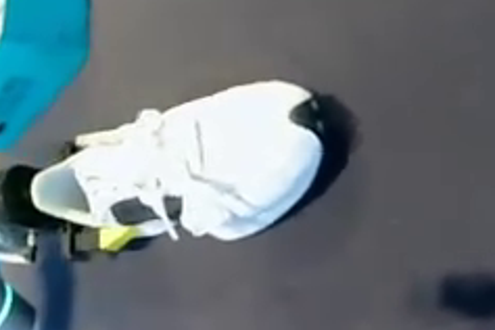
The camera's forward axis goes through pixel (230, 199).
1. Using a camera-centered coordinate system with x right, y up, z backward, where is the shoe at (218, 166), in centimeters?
(-1.2, 2.2, -30.4)
